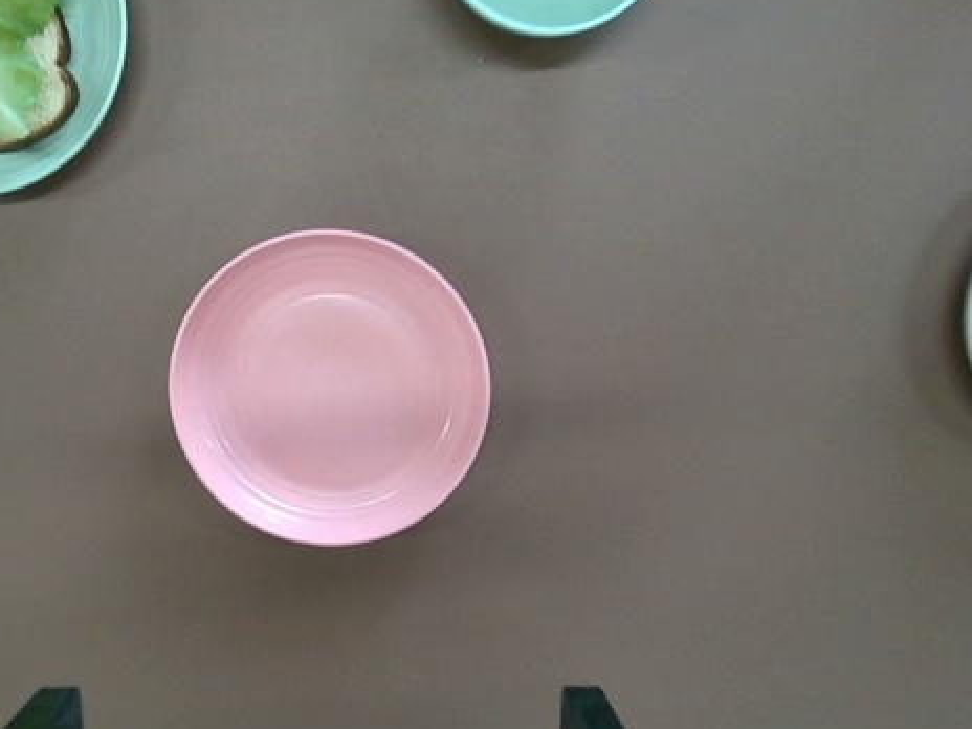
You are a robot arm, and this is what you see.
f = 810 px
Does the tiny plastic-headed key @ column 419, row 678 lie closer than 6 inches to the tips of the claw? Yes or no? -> No tiny plastic-headed key in view, so I can't say.
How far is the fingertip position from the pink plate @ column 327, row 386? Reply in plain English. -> The gap from the gripper tips to the pink plate @ column 327, row 386 is around 14.3 inches.
